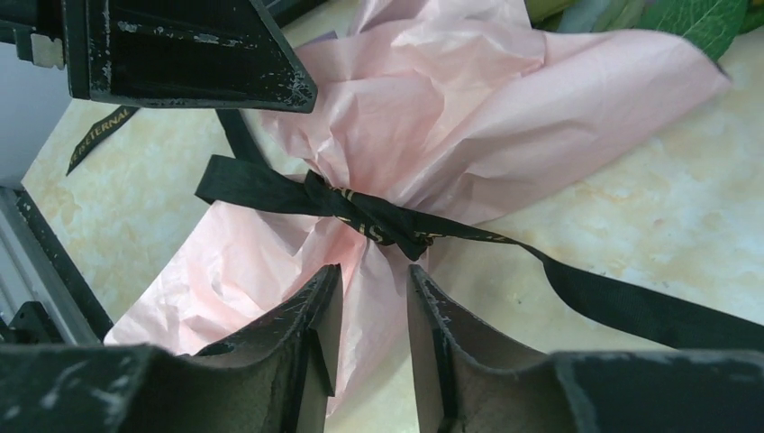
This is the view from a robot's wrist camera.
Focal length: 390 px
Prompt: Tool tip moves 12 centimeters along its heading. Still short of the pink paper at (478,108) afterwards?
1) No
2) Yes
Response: 1

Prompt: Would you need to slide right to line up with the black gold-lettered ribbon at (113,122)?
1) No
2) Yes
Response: 1

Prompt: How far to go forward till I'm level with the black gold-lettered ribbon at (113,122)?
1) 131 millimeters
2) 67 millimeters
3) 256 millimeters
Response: 3

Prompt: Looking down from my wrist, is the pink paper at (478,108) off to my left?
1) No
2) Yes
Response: 1

